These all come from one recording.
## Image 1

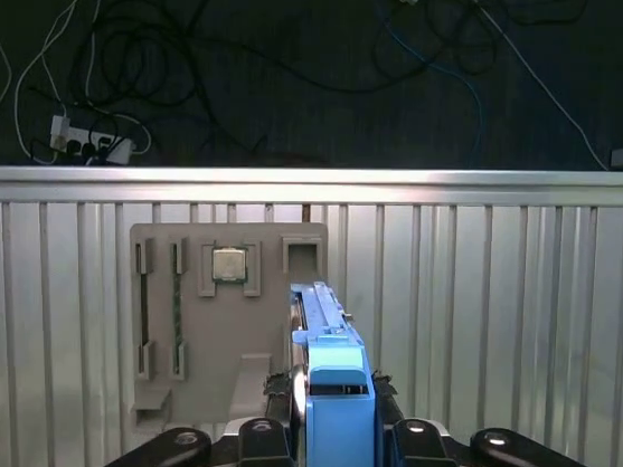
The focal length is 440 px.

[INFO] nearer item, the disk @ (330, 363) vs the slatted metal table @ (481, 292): the disk
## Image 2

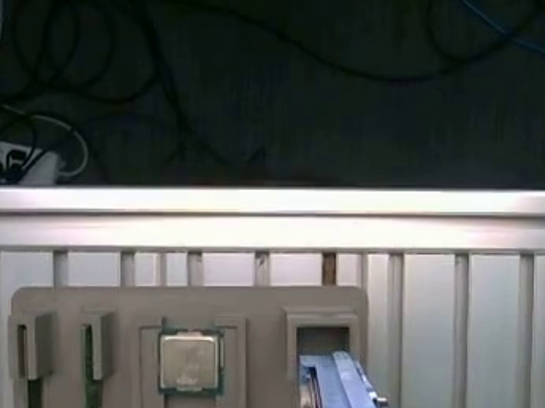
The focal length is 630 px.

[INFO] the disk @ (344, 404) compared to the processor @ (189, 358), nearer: the disk
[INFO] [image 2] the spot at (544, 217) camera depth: 36.6cm
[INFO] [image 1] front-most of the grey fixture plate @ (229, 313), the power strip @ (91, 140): the grey fixture plate
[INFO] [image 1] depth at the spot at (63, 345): 46.7cm
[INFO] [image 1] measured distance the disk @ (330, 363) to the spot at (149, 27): 132.3cm
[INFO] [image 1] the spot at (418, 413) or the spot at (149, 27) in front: the spot at (418, 413)
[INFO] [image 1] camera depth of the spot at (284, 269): 45.7cm
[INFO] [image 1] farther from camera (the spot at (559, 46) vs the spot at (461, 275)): the spot at (559, 46)
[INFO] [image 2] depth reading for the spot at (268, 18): 120.4cm
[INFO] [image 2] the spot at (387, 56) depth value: 119.2cm
